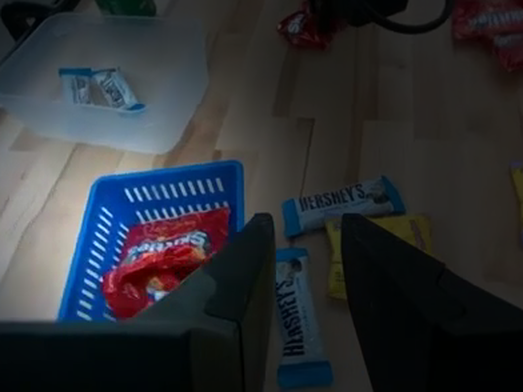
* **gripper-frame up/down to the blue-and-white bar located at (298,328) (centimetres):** 14 down
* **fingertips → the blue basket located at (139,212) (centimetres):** 26
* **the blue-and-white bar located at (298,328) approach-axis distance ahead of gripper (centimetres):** 12
